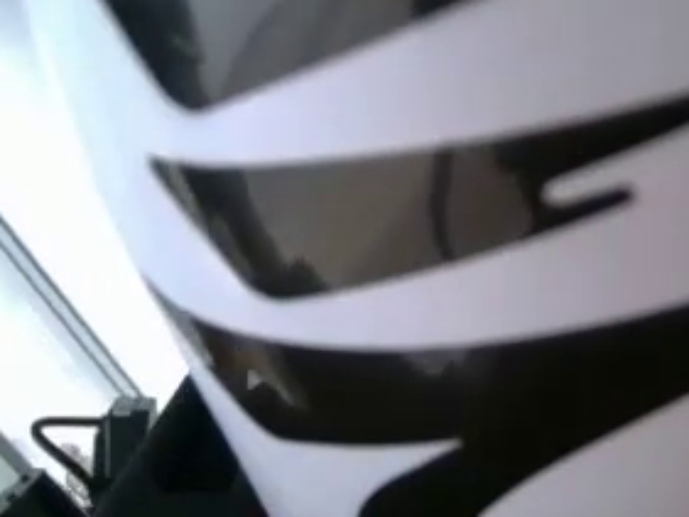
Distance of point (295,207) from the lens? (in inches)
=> It's roughly 2 in from the lens.
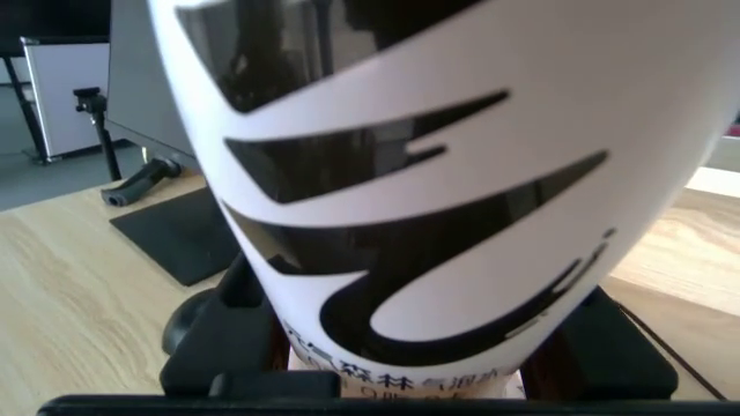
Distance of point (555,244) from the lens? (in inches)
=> It's roughly 2 in from the lens.
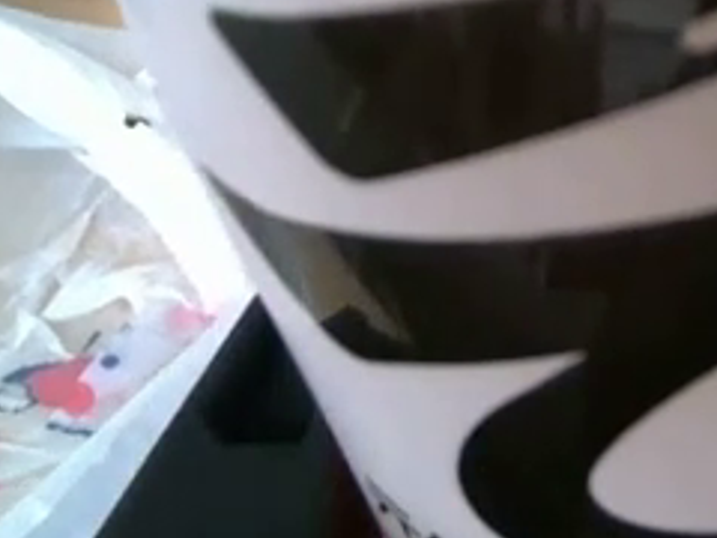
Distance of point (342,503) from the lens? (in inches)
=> It's roughly 3 in from the lens.
